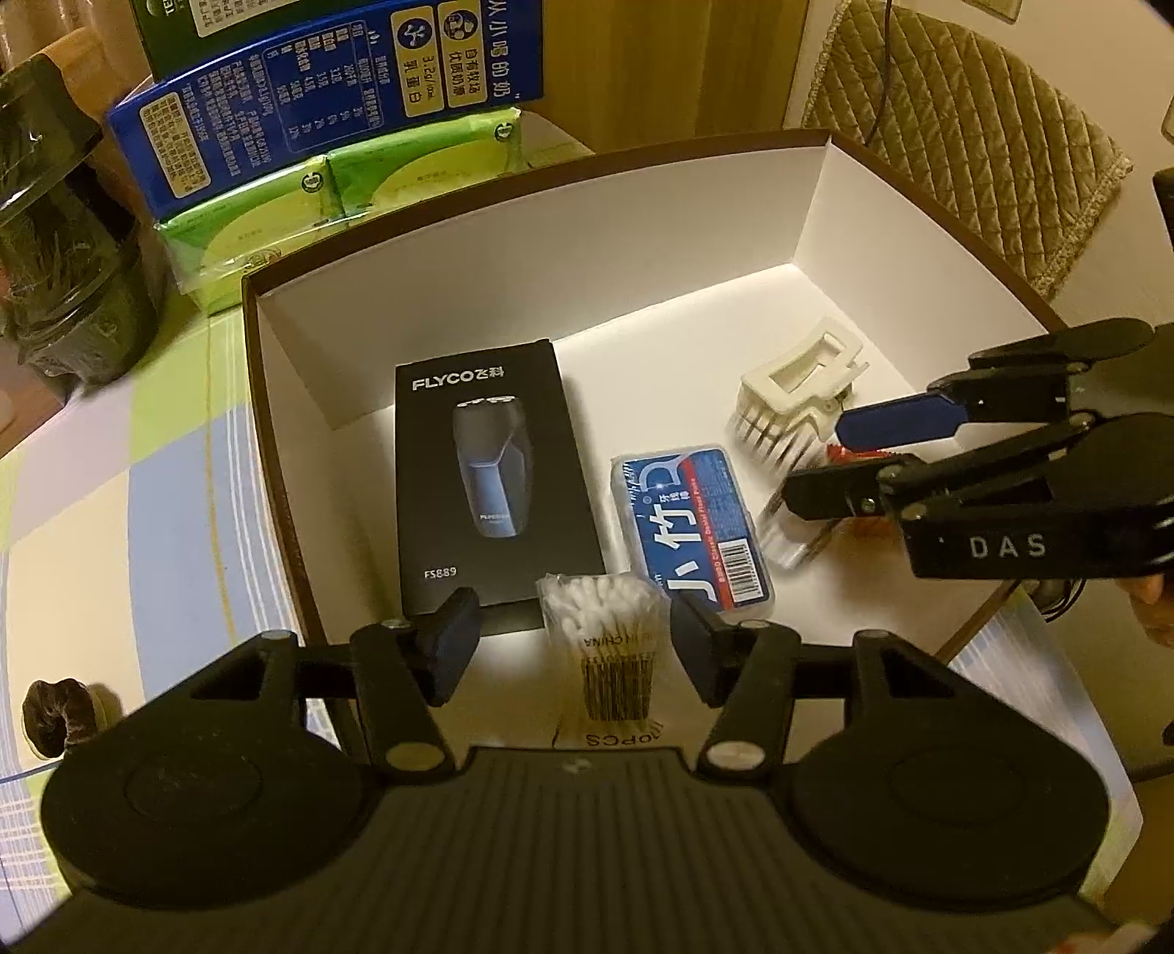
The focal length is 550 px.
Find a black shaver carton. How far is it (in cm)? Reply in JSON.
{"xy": [491, 478], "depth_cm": 22.3}
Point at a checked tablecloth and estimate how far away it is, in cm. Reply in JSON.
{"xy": [146, 478], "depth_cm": 27.2}
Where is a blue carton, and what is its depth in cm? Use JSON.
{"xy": [330, 95], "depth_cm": 25.2}
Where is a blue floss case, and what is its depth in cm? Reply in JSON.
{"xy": [690, 528], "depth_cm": 22.8}
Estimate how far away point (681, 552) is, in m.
0.222
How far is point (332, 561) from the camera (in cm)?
17.1
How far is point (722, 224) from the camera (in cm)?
30.1
